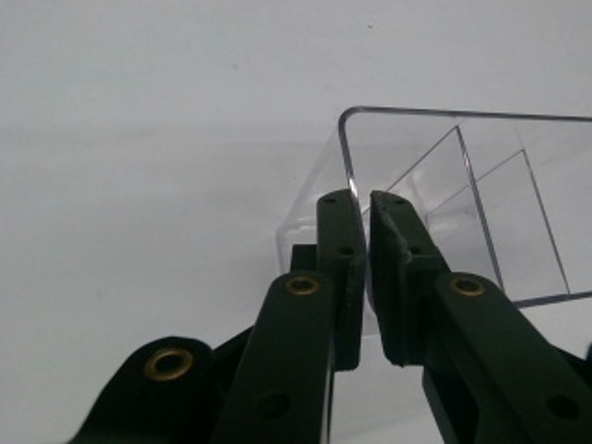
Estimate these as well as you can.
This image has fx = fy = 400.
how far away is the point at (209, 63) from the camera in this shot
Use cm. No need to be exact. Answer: roughly 23 cm
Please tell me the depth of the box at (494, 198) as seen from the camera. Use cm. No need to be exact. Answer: roughly 24 cm
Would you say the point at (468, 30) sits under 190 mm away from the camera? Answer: nope
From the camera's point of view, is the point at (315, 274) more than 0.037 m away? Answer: yep
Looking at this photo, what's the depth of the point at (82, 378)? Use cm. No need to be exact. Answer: roughly 17 cm
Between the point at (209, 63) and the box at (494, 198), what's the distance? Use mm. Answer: roughly 185 mm
